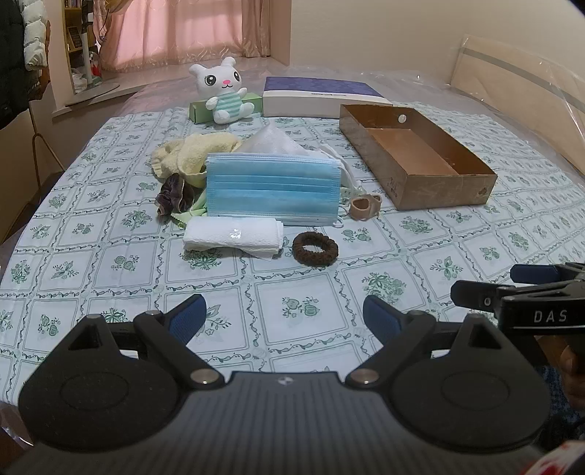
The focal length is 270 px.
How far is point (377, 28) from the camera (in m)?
1.227
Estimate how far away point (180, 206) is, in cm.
35.8
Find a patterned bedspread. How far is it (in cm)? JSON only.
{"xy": [96, 249], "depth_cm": 31.3}
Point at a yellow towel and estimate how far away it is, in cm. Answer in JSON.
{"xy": [181, 155], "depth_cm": 35.2}
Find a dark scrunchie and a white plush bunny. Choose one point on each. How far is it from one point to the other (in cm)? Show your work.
Dark scrunchie: at (309, 258), depth ≈ 31.4 cm
White plush bunny: at (218, 83), depth ≈ 57.5 cm
Gap across the image ≈ 43.3 cm
Depth gap = 57.5 − 31.4 = 26.1 cm
Total distance = √(gap across the image² + depth gap²) = √(43.3² + 26.1²) = 50.6 cm
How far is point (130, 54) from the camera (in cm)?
156.6
